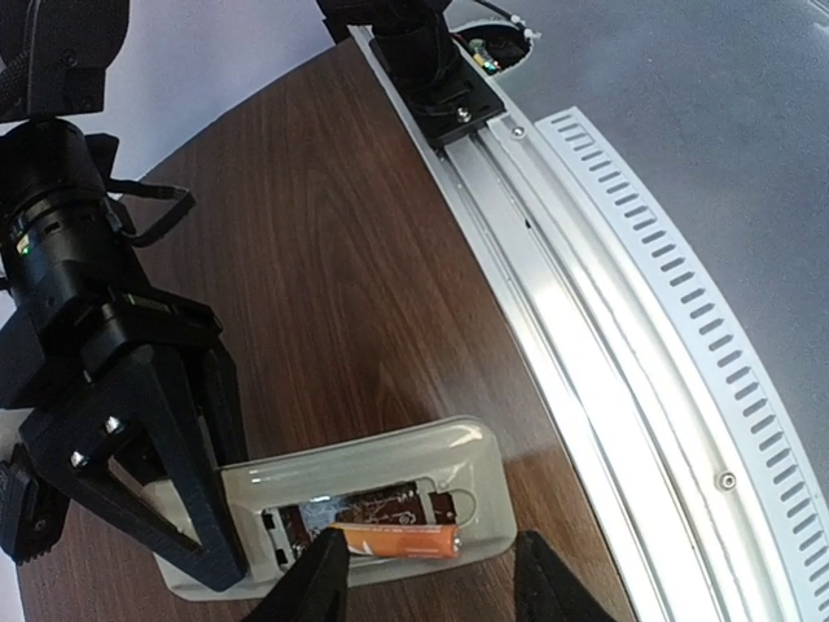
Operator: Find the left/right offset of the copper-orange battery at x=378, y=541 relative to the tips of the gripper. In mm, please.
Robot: Estimate: 15 mm to the left.
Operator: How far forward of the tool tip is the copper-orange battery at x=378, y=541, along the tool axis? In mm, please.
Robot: Approximately 17 mm.
